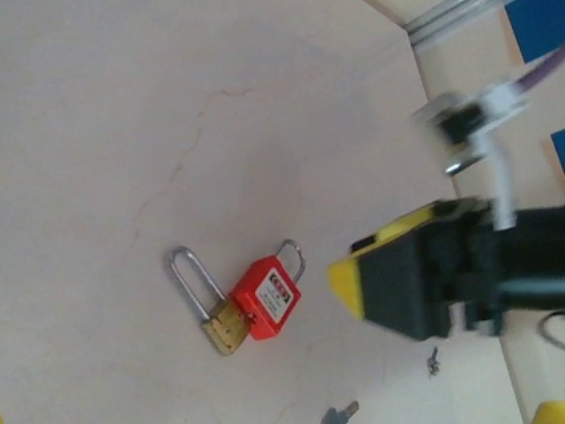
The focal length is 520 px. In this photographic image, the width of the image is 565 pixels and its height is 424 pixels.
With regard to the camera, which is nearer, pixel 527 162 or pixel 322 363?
pixel 322 363

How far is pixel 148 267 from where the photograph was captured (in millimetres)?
304

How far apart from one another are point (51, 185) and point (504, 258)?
24.2 cm

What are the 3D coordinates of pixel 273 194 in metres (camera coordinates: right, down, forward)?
(-0.008, -0.014, 0.422)

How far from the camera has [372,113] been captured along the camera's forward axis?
24.62 inches

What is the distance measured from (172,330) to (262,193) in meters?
0.147

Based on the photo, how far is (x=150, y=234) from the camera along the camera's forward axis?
31.3 cm

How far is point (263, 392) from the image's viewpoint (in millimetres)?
341

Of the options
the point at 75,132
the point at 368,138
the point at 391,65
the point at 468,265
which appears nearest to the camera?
the point at 468,265

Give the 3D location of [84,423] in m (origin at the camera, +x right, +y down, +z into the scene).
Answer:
(-0.096, 0.102, 0.243)

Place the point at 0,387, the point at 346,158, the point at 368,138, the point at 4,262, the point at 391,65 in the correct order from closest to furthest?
the point at 0,387 → the point at 4,262 → the point at 346,158 → the point at 368,138 → the point at 391,65

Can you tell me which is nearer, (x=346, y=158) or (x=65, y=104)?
(x=65, y=104)

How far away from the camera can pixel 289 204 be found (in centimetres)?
43.5

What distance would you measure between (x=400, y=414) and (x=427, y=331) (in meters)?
0.215

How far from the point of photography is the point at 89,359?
0.257 metres

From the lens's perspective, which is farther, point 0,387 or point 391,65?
point 391,65

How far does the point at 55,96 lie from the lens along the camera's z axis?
0.294 m

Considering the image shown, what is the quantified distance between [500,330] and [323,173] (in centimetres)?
25.1

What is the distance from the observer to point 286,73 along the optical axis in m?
0.501

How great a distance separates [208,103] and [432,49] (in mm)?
575

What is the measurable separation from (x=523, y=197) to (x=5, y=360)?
2.358 ft

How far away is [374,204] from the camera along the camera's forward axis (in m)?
0.553

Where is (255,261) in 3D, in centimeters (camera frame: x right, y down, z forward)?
(-1.9, 3.5, 37.2)
